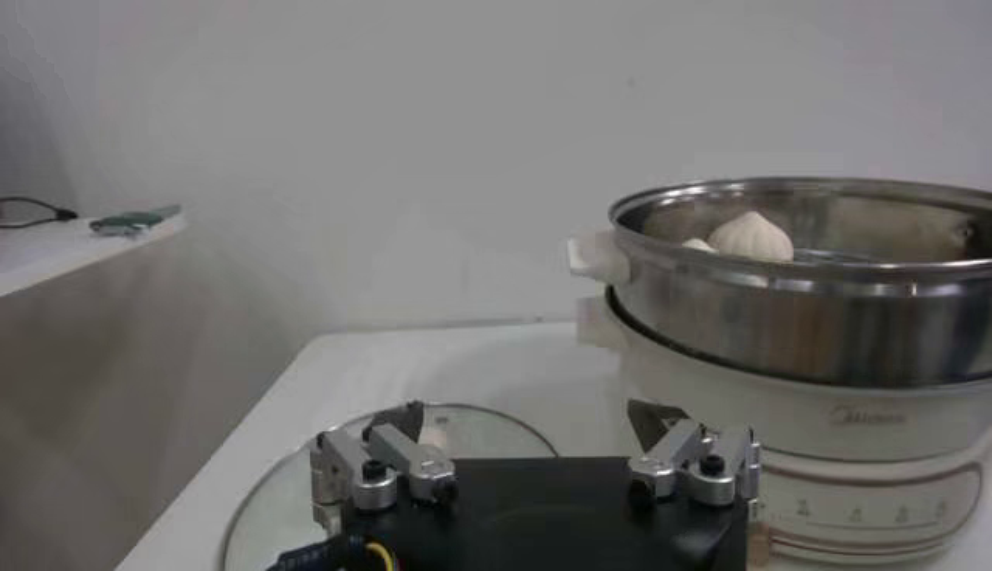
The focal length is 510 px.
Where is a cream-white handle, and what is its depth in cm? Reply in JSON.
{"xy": [597, 261], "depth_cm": 39.3}
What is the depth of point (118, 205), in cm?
74.0
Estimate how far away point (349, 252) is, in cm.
75.2
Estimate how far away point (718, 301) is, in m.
0.315
